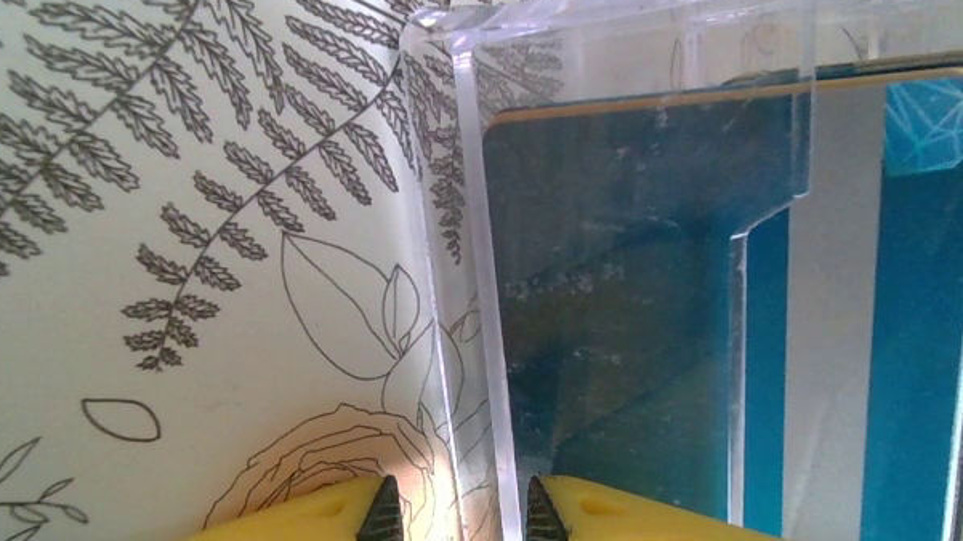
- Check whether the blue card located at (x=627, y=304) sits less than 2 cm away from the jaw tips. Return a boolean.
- False
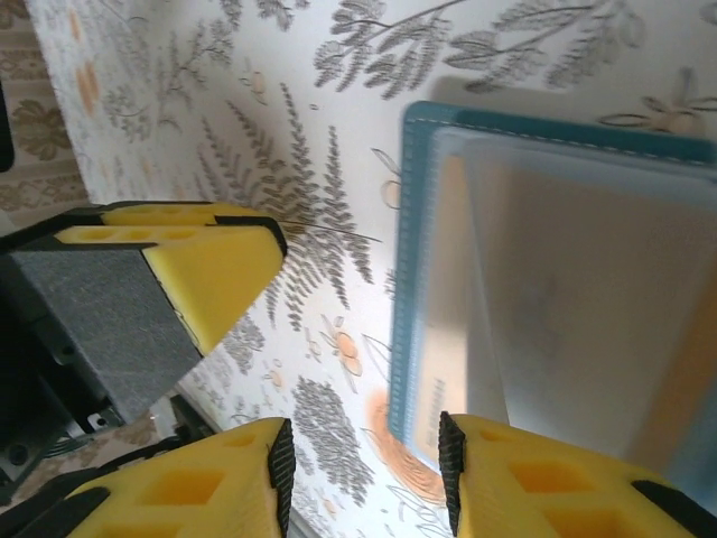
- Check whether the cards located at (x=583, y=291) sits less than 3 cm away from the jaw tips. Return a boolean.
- False
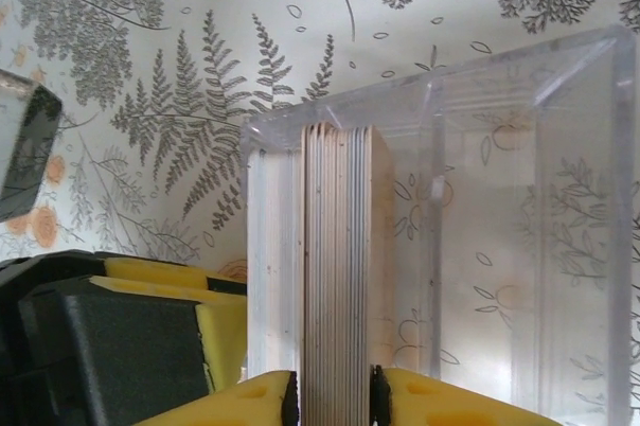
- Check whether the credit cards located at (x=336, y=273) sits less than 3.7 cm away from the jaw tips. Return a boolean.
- True
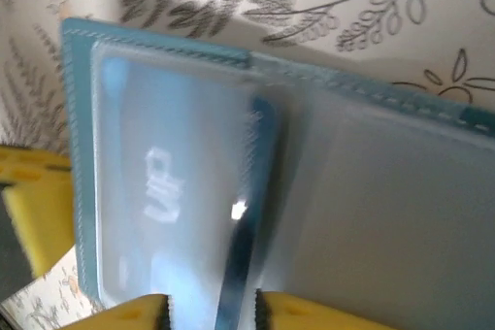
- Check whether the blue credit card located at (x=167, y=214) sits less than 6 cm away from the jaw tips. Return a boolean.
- True
